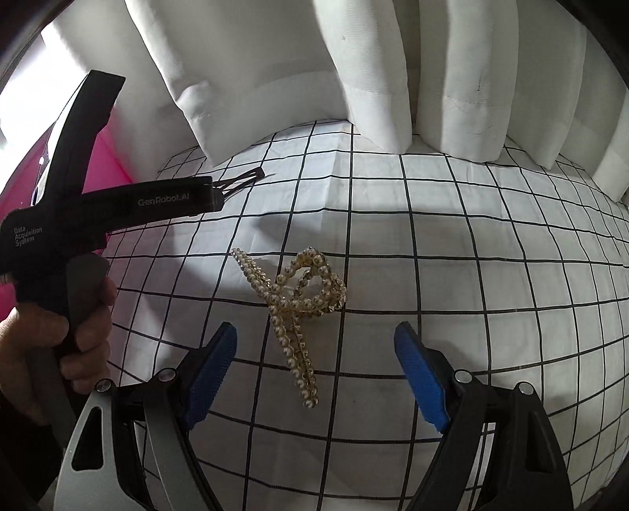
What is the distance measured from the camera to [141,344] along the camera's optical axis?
0.160m

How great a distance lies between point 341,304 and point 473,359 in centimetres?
8.9

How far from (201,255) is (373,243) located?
140 millimetres

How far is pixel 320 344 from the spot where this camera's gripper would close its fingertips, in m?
0.012

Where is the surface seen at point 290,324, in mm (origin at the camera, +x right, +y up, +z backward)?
(-15, -34, -138)

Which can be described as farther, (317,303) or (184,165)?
(184,165)

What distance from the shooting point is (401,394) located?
0.115 meters

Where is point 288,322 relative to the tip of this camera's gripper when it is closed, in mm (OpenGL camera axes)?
(-17, 5, -9)

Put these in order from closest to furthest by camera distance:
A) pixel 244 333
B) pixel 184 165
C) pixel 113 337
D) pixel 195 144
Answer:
pixel 244 333, pixel 113 337, pixel 184 165, pixel 195 144

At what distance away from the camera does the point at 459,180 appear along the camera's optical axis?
0.585 feet

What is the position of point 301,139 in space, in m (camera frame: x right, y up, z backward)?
(-0.016, 0.145, -0.246)

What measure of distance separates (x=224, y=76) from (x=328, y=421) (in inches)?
12.31

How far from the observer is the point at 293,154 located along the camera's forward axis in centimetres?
23.3

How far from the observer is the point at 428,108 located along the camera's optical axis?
6.75 inches

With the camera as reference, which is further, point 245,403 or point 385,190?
point 385,190

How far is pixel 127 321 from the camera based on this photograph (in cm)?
17.5

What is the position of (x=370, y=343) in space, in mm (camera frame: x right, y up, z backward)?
(32, -44, -133)

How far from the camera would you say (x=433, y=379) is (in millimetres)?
71

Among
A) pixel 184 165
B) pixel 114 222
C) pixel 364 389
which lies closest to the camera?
pixel 114 222

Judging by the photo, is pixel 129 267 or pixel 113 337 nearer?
pixel 113 337

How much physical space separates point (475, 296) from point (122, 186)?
206mm

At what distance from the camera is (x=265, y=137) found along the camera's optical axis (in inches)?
10.42

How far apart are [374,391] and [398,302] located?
2.17 inches

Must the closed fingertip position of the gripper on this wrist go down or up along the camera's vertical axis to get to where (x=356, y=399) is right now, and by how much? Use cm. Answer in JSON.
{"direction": "down", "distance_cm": 3.6}

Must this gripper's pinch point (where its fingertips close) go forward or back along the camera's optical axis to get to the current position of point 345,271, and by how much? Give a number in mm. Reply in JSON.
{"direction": "forward", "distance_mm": 29}

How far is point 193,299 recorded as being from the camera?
0.171 metres

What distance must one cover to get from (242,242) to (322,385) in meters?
0.123
